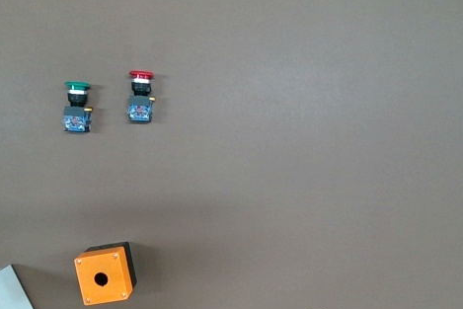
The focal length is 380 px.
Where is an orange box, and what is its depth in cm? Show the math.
Pixel: (105, 269)
Edges: (100, 246), (111, 301)
Apparent span = sqrt((111 - 100)**2 + (301 - 246)**2) = 56 px
Real span ~ 8.9 cm
Depth = focal length * real span / apparent span = 380 * 8.9 / 56 = 60.4 cm
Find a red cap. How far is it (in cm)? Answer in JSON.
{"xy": [144, 75], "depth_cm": 58.9}
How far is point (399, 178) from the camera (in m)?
0.628
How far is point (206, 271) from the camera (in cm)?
65.5
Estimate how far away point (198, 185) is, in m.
0.637
